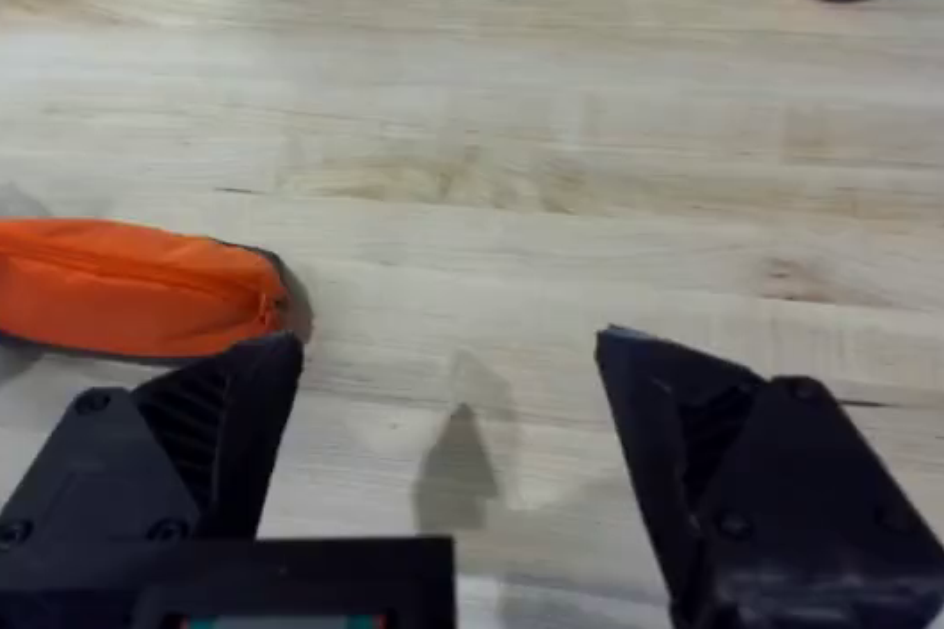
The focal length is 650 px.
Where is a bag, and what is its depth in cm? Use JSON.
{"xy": [91, 285], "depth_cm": 35.4}
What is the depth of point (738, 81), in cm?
43.4
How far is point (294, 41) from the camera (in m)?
0.491
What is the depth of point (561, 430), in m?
0.383
